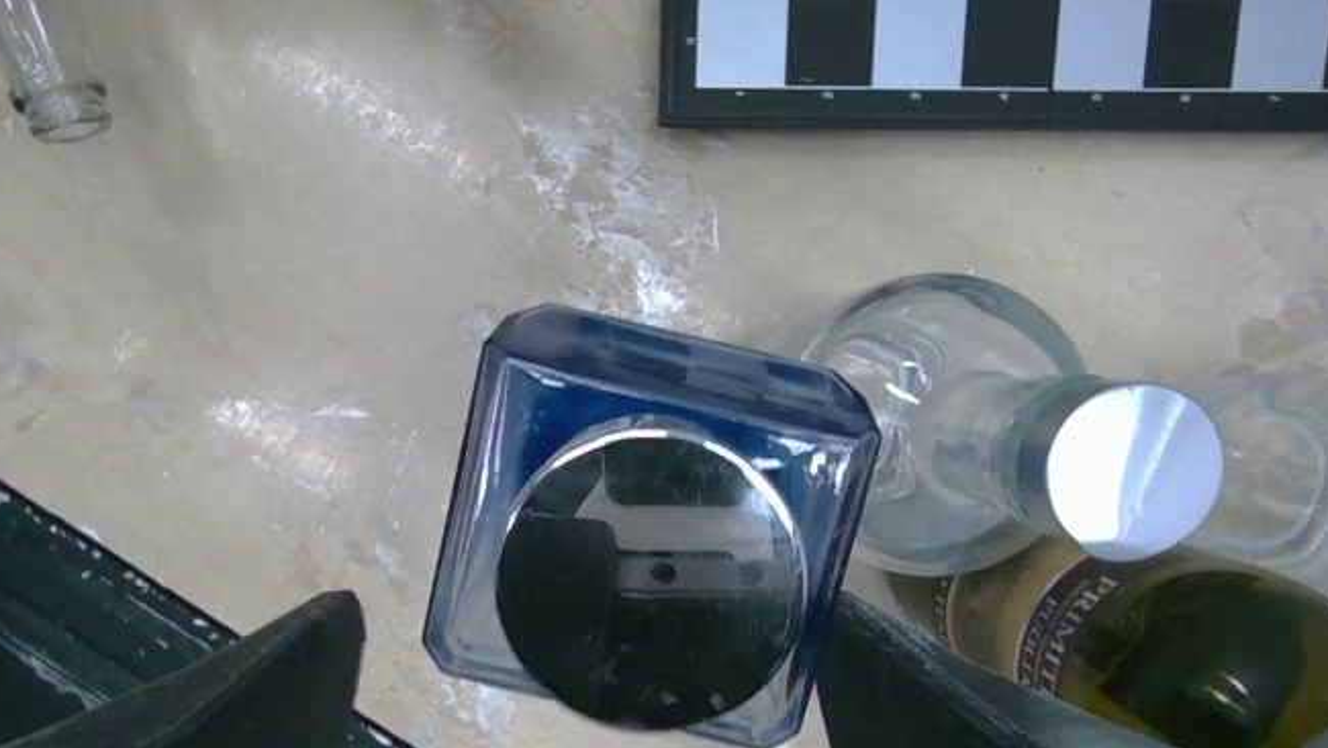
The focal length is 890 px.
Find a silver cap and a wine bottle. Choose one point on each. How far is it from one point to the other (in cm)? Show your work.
Silver cap: pixel (1122, 456), depth ~ 15.9 cm
Wine bottle: pixel (1200, 650), depth ~ 21.5 cm
Gap across the image ~ 7.0 cm
Depth gap = 21.5 - 15.9 = 5.6 cm
Straight-line distance = sqrt(gap across the image**2 + depth gap**2) = sqrt(7.0**2 + 5.6**2) = 9.0 cm
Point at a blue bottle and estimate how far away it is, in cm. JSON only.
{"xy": [665, 466], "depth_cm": 10.9}
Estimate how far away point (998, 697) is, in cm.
9.5
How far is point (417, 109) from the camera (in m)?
0.385
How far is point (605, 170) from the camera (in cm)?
38.6
